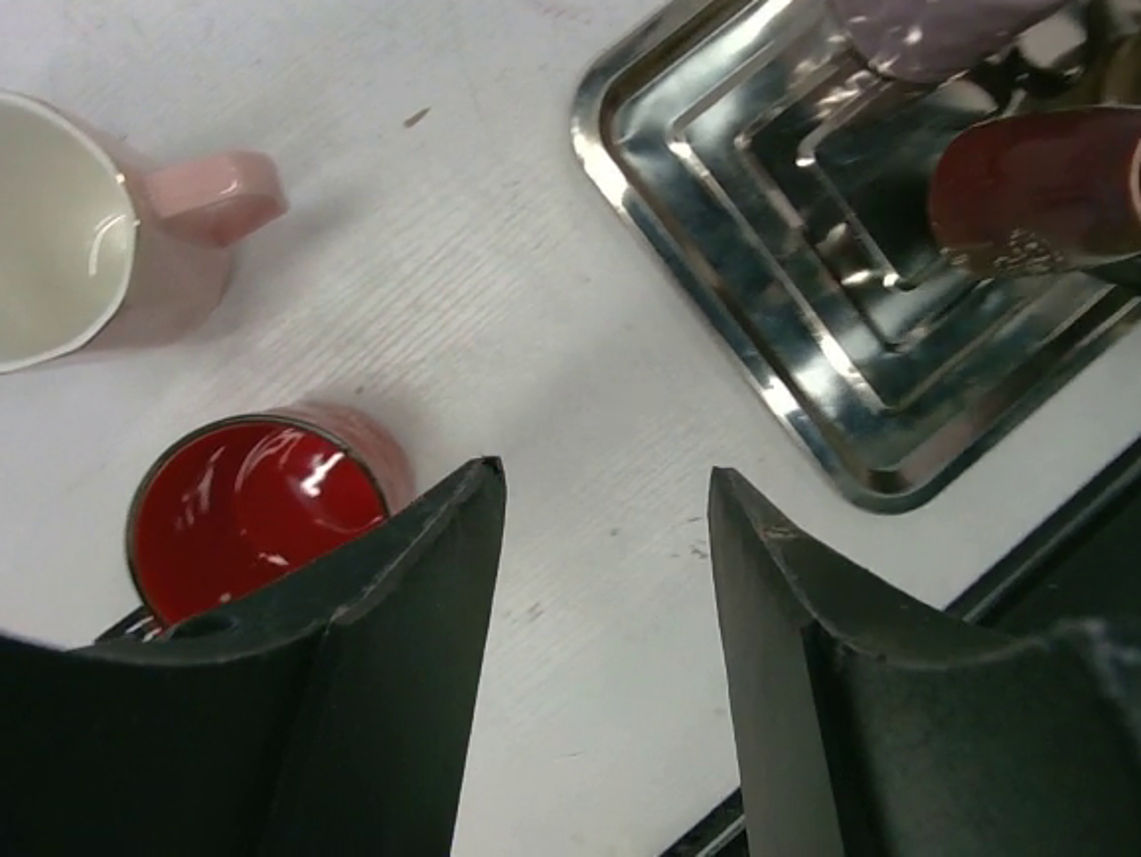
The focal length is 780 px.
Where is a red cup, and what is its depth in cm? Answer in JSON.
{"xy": [257, 492], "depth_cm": 33.5}
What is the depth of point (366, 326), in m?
0.34
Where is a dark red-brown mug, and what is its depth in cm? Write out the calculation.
Pixel: (1037, 194)
Endpoints: (1067, 112), (1085, 267)
Size in pixels = sqrt((1085 - 1067)^2 + (267 - 112)^2) = 156 px
Real size ≈ 5.7 cm
Distance = focal length * real size / size in pixels = 780 * 5.7 / 156 = 28.5 cm
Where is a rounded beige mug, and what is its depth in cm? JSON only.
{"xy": [99, 259], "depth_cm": 32.7}
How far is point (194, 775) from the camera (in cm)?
5.4
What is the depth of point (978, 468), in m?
0.39
